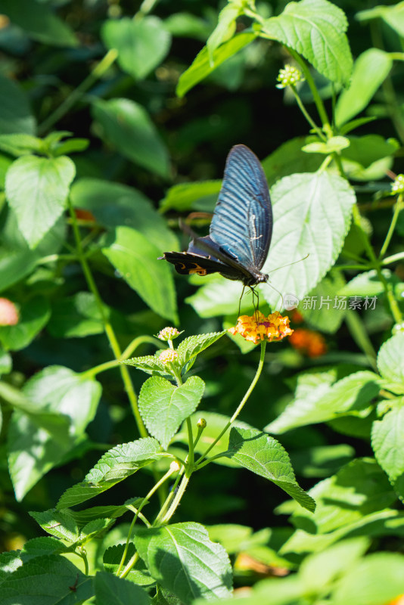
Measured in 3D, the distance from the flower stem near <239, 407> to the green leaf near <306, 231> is 116 millimetres.
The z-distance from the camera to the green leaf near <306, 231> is 452 millimetres.
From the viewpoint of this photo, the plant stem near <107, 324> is 505 millimetres away.
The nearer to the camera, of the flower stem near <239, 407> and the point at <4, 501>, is the flower stem near <239, 407>.
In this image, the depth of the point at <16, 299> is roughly 559 millimetres.
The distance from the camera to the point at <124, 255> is 503 millimetres.
